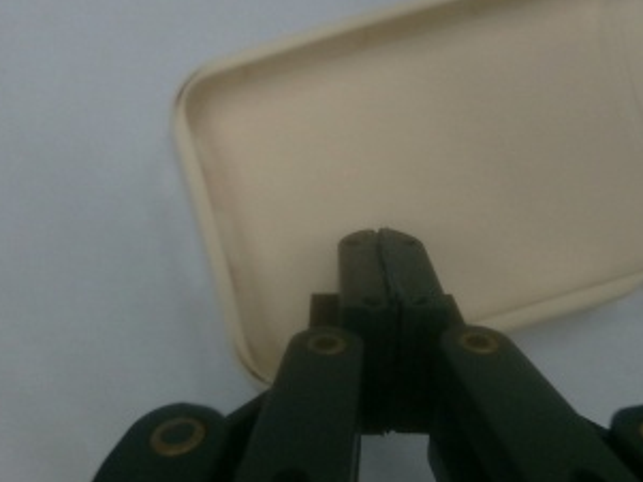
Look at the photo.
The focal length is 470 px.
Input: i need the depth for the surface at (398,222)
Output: 10.2cm
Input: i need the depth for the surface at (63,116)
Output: 12.6cm
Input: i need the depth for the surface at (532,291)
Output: 9.7cm
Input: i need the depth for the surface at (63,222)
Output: 12.3cm
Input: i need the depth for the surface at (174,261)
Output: 11.9cm
